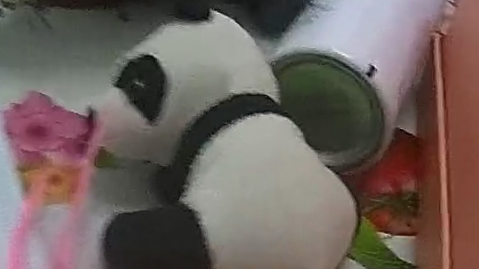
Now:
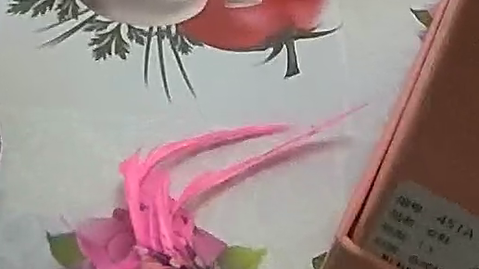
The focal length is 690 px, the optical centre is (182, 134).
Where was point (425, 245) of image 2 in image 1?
out of view
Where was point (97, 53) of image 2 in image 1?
out of view
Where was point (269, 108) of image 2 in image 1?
out of view
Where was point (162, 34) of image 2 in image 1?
out of view
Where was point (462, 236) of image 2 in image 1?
out of view
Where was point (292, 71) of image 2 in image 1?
out of view
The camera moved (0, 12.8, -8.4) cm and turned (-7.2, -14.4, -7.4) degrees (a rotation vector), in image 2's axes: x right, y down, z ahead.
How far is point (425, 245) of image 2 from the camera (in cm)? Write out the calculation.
In image 1: out of view, so can't triangulate
Estimated depth ≈ 14.2 cm
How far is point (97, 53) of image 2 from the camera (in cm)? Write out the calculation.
In image 1: out of view, so can't triangulate
Estimated depth ≈ 24.3 cm
